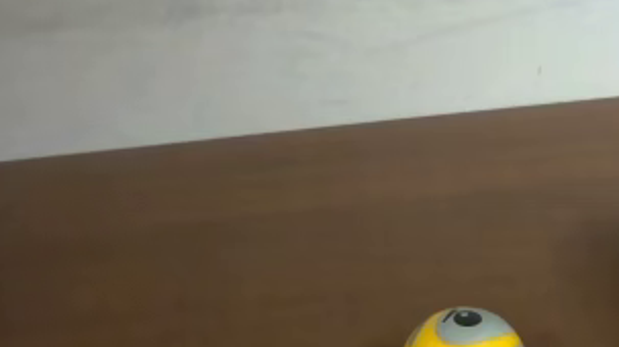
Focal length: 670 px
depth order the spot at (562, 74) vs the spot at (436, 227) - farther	spot at (562, 74)
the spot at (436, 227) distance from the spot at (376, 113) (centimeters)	20
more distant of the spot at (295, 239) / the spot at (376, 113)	spot at (376, 113)
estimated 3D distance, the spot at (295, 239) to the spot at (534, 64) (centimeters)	29
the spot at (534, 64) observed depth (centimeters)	59
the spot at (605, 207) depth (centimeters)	43
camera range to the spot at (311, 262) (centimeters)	44
